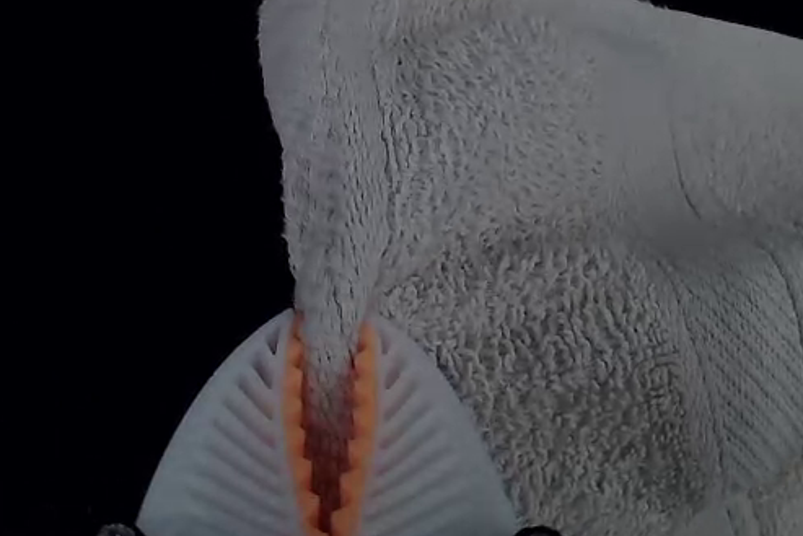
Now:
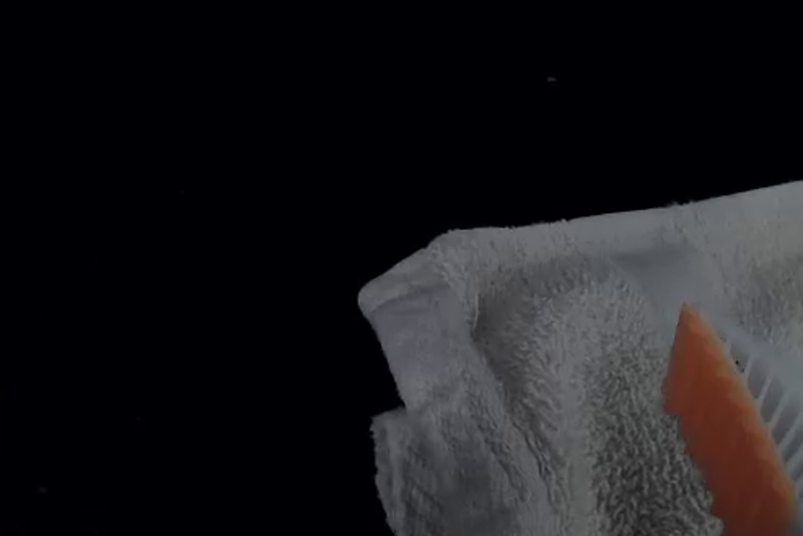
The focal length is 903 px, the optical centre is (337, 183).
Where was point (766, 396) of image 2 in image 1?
on the gripper
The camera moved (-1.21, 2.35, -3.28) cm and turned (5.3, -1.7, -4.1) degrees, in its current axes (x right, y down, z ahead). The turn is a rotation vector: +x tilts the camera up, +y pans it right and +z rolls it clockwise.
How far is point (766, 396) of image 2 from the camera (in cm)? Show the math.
Same point in image 1: it moves with the camera, so can't triangulate
Depth by eye ≈ 8.7 cm
